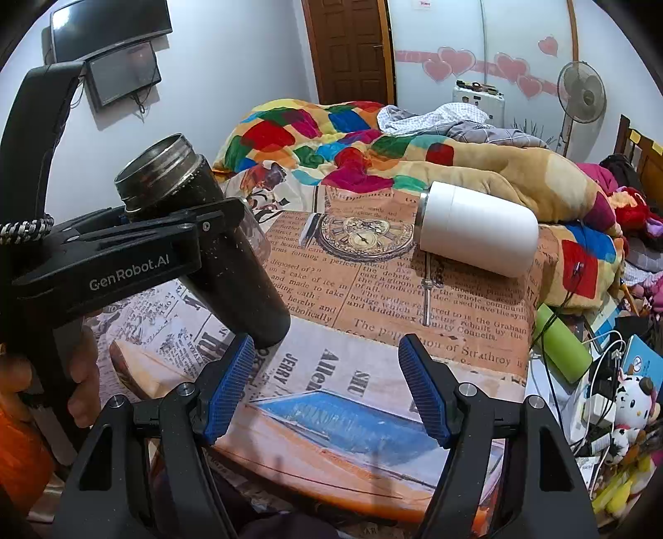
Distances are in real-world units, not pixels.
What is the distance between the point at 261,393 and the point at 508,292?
0.958 ft

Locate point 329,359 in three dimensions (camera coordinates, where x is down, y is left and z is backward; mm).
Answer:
(82, -6, -239)

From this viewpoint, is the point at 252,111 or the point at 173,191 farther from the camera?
the point at 252,111

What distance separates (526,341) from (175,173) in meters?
0.333

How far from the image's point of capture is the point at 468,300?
248 mm

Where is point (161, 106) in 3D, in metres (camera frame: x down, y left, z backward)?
(-0.953, 0.922, -1.004)

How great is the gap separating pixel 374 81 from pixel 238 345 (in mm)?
2852

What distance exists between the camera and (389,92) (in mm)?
1614

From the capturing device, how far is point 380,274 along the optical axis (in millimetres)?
294

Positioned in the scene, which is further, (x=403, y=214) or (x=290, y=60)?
(x=290, y=60)

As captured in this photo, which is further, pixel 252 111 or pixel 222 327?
pixel 252 111

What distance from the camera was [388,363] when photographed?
0.738 feet

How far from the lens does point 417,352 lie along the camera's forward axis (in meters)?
0.098

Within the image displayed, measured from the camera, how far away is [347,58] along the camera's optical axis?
76.54 inches

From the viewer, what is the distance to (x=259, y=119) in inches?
30.41

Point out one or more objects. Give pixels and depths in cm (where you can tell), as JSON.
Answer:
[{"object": "cloth", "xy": [373, 373], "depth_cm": 22.2}, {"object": "lime green cup", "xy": [564, 344]}, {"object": "white cup", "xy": [477, 228], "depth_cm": 22.5}]

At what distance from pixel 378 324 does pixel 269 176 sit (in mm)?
463

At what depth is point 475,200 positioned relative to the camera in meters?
0.227
